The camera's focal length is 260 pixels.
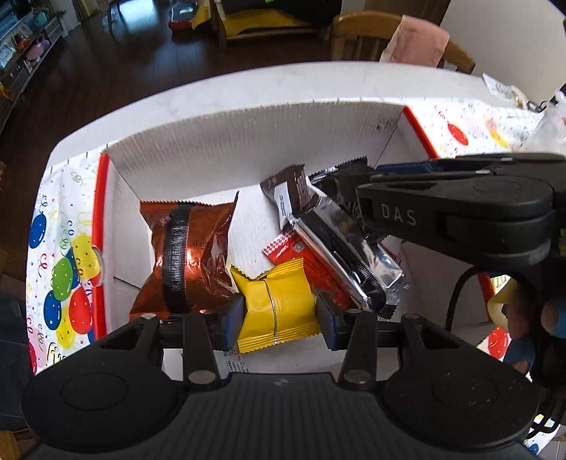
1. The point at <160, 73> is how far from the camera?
1.423 m
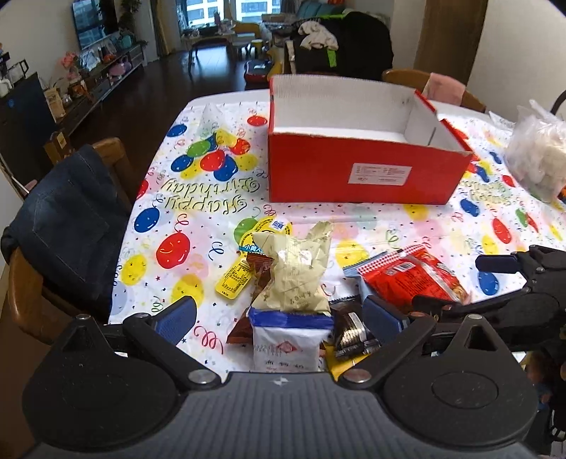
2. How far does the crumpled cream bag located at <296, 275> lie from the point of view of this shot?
0.189 m
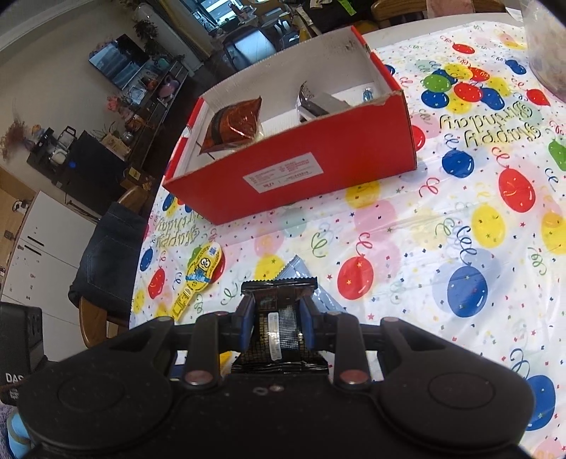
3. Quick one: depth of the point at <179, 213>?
0.443 m
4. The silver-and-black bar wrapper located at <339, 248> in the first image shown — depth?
0.215 m
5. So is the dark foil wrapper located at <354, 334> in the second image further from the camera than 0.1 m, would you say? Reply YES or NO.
YES
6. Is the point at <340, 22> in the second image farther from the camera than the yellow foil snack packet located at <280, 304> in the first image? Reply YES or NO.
YES
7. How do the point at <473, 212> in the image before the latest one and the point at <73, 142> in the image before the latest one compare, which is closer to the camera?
the point at <473, 212> in the image before the latest one
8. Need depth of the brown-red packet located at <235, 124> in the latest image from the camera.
0.319 m
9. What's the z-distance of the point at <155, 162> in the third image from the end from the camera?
0.215 m
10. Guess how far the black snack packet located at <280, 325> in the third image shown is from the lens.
0.134 m
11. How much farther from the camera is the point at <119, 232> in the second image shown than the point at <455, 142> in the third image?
0.255 m
